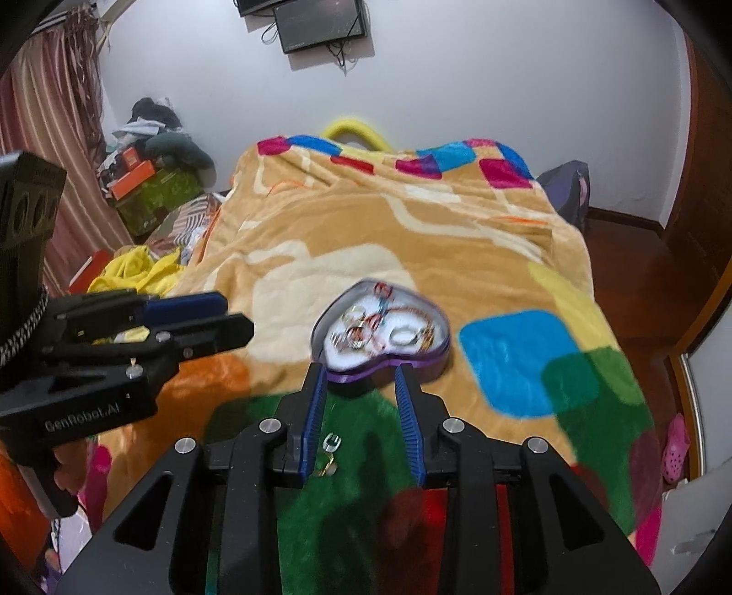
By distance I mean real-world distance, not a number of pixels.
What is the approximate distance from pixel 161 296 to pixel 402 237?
0.522 metres

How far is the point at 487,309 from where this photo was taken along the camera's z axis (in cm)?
23.4

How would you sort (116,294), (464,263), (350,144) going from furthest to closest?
(350,144), (464,263), (116,294)

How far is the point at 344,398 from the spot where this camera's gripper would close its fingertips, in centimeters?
7.6

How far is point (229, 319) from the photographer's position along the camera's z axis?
12.8 cm

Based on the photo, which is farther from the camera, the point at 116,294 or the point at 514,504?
the point at 116,294

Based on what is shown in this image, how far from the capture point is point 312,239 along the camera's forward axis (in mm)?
335

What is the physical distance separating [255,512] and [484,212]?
0.527m

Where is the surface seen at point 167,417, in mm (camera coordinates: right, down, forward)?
(-147, 89, 171)

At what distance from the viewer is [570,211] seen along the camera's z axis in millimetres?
946

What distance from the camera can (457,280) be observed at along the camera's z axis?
0.864 ft

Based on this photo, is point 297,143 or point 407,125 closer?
point 297,143

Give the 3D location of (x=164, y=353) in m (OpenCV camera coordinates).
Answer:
(-0.079, 0.021, 0.096)

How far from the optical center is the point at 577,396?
0.157 m

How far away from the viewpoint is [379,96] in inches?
42.32

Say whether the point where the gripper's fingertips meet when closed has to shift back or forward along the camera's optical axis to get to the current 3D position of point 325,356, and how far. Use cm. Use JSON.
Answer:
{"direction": "forward", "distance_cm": 6.3}

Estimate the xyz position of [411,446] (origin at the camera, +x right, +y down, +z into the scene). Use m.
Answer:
(0.018, 0.046, 0.080)

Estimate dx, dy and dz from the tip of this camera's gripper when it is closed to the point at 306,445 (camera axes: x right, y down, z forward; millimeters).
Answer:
(-15, 4, -57)

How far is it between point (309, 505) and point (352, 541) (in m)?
0.036

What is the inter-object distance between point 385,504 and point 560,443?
12.0 cm

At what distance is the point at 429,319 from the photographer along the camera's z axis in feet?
0.696

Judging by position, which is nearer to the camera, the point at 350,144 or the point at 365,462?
the point at 365,462

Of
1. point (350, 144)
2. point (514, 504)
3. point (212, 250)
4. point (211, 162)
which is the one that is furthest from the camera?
point (211, 162)

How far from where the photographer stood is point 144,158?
108.9 cm

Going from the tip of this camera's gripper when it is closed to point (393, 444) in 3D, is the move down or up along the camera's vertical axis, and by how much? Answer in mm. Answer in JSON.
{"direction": "down", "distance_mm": 54}

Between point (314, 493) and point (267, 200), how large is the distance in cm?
53.8

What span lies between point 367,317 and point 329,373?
0.211ft
